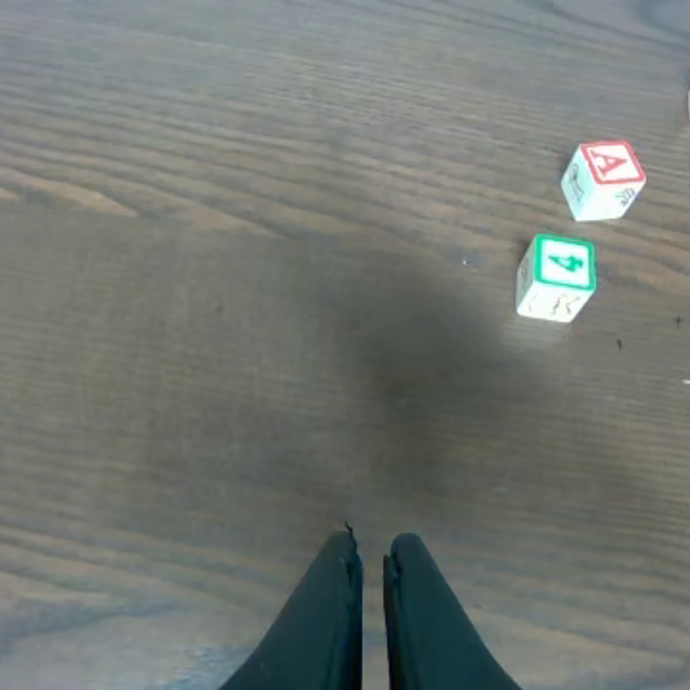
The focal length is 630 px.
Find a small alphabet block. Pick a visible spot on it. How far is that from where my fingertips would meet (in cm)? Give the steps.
Where the fingertips would meet: at (369, 566), depth ≈ 9.5 cm
Small alphabet block: at (554, 278), depth ≈ 29.5 cm
Forward = object depth − fingertip depth = 29.5 − 9.5 = 20.0 cm
Right of the fingertips ≈ 8.6 cm
Down from the fingertips ≈ -6.5 cm
Straight-line distance = √(forward² + right² + down²) = √(20.0² + 8.6² + (-6.5)²) = 22.7 cm
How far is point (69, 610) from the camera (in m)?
0.24
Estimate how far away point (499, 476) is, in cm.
28.0
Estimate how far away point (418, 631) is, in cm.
6.5
